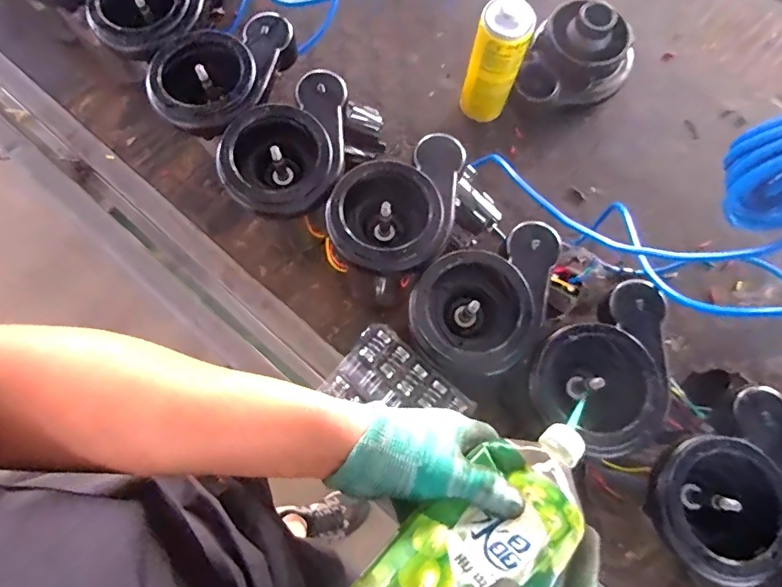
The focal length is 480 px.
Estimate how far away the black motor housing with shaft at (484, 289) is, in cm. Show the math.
Edges: (512, 230), (511, 368)
True size ≈ 13.5 cm
Apparent size = sqrt((512 - 511)^2 + (368 - 230)^2) = 138 px
Distance = focal length * true size / apparent size = 480 * 13.5 / 138 = 47.0 cm
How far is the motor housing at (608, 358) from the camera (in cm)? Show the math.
Edges: (616, 285), (615, 458)
True size ≈ 16.3 cm
Apparent size = sqrt((616 - 615)^2 + (458 - 285)^2) = 173 px
Distance = focal length * true size / apparent size = 480 * 16.3 / 173 = 45.2 cm
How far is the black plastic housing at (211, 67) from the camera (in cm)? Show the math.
Edges: (161, 117), (286, 18)
True size ≈ 18.0 cm
Apparent size = sqrt((286 - 161)^2 + (117 - 18)^2) = 159 px
Distance = focal length * true size / apparent size = 480 * 18.0 / 159 = 54.3 cm
